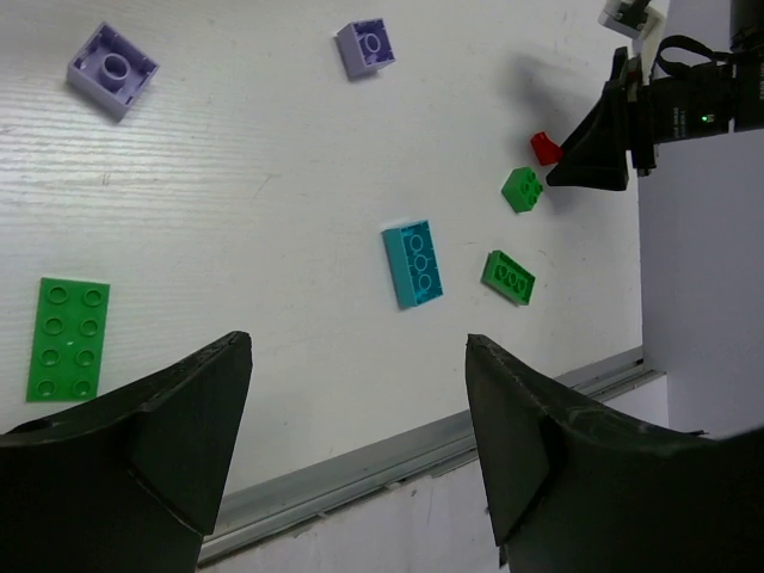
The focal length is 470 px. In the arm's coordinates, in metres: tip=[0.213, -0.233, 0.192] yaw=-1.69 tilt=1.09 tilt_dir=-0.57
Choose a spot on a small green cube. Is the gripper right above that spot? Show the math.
Small green cube: at (523, 188)
Going straight down, the gripper lands at: (182, 326)
Gap right in the image ≈ 0.306 m
Gap up in the image ≈ 0.126 m
Image right, in the arm's axes = (cos(yaw), sin(yaw)) = (cos(-1.69), sin(-1.69)) = (-0.119, -0.993)
Image up, in the arm's axes = (-sin(yaw), cos(yaw)) = (0.993, -0.119)
Move = gap right × image right + gap up × image up = 0.306 × (-0.119, -0.993) + 0.126 × (0.993, -0.119) = (0.089, -0.319) m
Target = tip + move = (0.213, -0.233) + (0.089, -0.319) = (0.302, -0.552) m
Distance to move = √(0.089² + (-0.319)²) = 0.331 m
Lined up (within 0.02 m)? 0.331 ≥ 0.02, so no
